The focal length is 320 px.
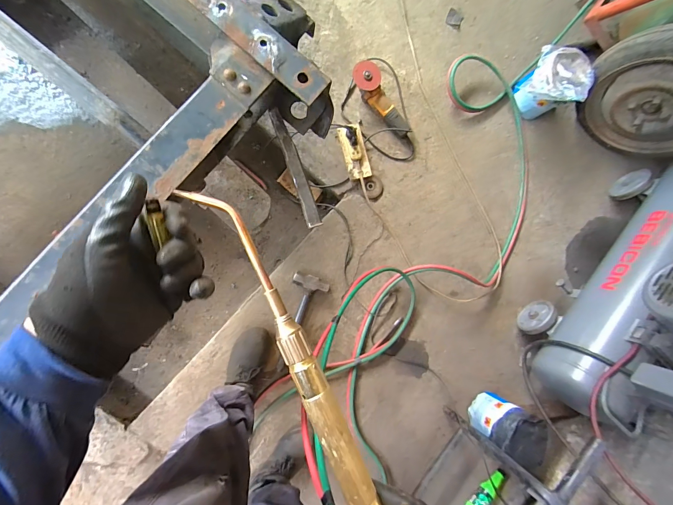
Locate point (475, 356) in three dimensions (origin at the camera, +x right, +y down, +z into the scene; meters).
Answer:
(0.568, 0.426, 1.303)

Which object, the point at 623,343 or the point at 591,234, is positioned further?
the point at 591,234

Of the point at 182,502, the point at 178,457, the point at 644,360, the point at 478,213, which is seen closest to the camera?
the point at 182,502

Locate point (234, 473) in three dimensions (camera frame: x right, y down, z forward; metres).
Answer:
(-0.218, 0.470, 0.677)

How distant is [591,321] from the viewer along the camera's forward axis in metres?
1.11

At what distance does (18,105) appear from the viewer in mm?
1089

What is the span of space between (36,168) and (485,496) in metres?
2.07

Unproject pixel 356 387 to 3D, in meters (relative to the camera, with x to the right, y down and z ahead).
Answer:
(0.074, 0.503, 1.185)

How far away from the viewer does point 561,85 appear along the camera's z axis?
3.405 feet

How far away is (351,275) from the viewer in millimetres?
1173

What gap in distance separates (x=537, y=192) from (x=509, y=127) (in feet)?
0.94

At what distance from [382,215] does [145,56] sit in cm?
104.2

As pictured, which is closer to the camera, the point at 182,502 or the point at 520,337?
the point at 182,502

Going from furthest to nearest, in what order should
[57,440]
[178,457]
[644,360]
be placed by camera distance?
[644,360] > [178,457] > [57,440]

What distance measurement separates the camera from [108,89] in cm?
78.7

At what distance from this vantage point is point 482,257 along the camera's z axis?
1282 millimetres

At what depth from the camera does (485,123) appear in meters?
1.28

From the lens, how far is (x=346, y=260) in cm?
117.1

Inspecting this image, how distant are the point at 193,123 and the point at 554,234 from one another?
4.642 feet

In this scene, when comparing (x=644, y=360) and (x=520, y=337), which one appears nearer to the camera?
(x=644, y=360)

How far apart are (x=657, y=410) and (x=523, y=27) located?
5.126ft

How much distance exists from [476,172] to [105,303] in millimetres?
1305

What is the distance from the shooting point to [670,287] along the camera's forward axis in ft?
2.63
